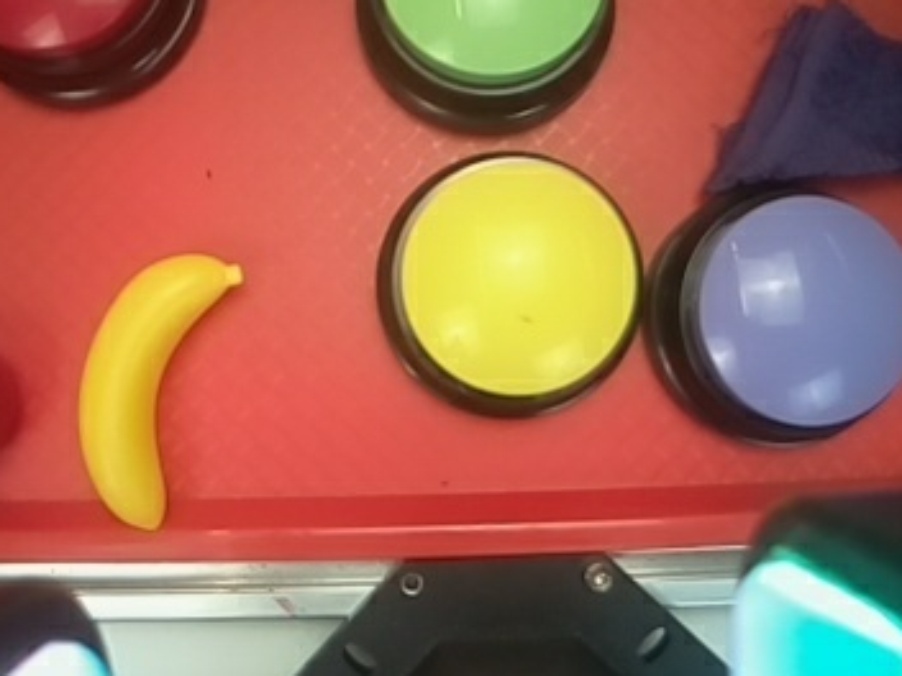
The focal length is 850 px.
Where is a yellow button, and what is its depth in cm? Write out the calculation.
Pixel: (516, 259)
Edge pixels: (393, 261), (637, 292)
Size in pixels = √((637 − 393)² + (292 − 261)²) = 246 px
True size ≈ 7.2 cm
Distance from the camera = focal length × true size ÷ size in pixels = 850 × 7.2 ÷ 246 = 24.9 cm
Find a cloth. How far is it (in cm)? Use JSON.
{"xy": [852, 101], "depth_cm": 27.1}
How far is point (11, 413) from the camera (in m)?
0.263
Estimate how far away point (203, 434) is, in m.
0.275
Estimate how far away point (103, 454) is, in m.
0.250
